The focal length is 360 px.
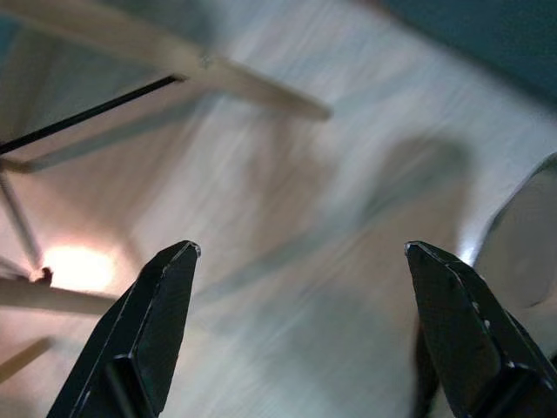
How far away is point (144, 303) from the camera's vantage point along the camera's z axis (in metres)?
0.078

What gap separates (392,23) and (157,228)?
0.447 m

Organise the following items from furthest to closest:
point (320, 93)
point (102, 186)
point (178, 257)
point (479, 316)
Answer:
1. point (102, 186)
2. point (320, 93)
3. point (178, 257)
4. point (479, 316)

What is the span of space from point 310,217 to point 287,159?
0.287 feet

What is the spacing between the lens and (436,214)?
447mm

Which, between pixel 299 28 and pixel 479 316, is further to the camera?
pixel 299 28

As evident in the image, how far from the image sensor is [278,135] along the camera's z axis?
1.668 feet

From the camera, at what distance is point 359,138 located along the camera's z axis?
47.0cm

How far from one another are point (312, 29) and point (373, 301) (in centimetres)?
38.8

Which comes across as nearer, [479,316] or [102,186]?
[479,316]

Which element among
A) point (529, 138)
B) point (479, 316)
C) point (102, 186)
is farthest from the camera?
point (102, 186)

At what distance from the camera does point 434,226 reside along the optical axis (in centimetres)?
44.7

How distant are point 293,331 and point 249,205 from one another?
187 mm

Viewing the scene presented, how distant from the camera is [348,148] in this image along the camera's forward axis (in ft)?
1.554

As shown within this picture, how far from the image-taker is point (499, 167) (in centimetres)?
41.7

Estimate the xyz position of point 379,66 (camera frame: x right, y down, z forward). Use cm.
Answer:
(13.0, -18.8, 47.3)

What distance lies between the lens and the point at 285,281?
49.4cm

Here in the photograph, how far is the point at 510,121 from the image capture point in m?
0.419

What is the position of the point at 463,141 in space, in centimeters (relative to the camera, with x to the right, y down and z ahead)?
(22.2, -8.1, 43.2)

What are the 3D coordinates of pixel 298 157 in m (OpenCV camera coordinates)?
(0.025, -0.071, 0.498)

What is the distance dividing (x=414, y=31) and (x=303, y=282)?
14.16 inches

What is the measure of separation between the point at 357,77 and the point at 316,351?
0.373m

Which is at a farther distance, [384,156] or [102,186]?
[102,186]
